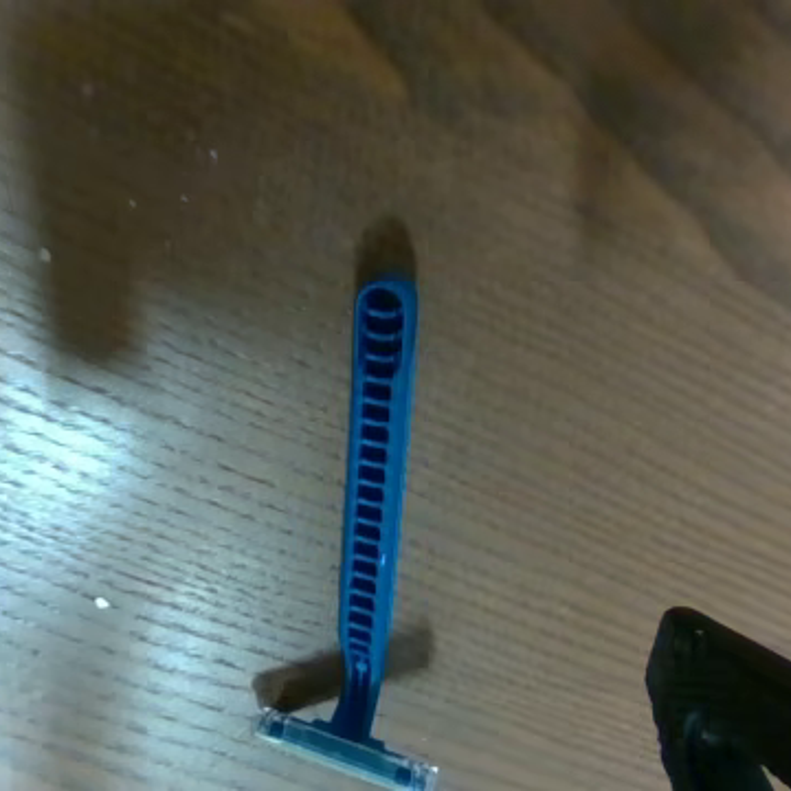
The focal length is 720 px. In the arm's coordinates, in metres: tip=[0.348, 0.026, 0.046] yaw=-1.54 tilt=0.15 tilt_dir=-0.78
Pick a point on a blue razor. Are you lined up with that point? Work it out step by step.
Blue razor: pixel (335, 743)
Where the gripper would land: (265, 463)
Error right in the image ≈ 0.015 m
Error up in the image ≈ -0.067 m
Image right, in the arm's axes = (cos(yaw), sin(yaw)) = (cos(-1.54), sin(-1.54)) = (0.031, -1.000)
Image up, in the arm's axes = (-sin(yaw), cos(yaw)) = (1.000, 0.031)
Move = error right × image right + error up × image up = 0.015 × (0.031, -1.000) + (-0.067) × (1.000, 0.031) = (-0.067, -0.017) m
Target = tip + move = (0.348, 0.026) + (-0.067, -0.017) = (0.281, 0.009) m
Length of the move = √((-0.067)² + (-0.017)²) = 0.069 m
Lined up (within 0.02 m)? 0.069 ≥ 0.02, so no
